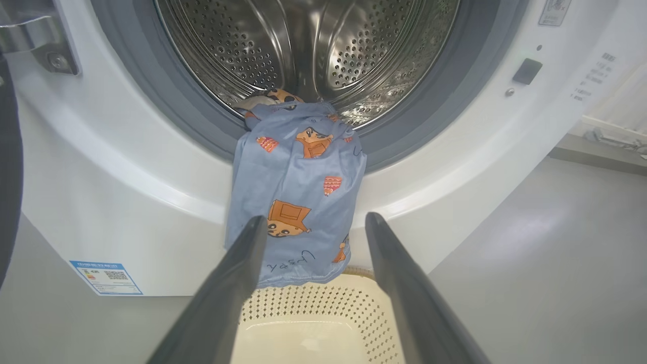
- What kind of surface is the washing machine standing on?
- It is standing on a smooth grey floor.
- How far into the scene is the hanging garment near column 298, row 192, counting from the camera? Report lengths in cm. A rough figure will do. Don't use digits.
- Twenty-five centimetres
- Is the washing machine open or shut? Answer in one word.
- Open
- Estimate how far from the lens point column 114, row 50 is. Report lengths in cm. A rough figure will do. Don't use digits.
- Seventeen centimetres
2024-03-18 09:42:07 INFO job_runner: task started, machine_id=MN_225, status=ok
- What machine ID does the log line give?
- The log line gives the machine ID as MN_225.
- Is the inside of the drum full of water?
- No, it isn't.
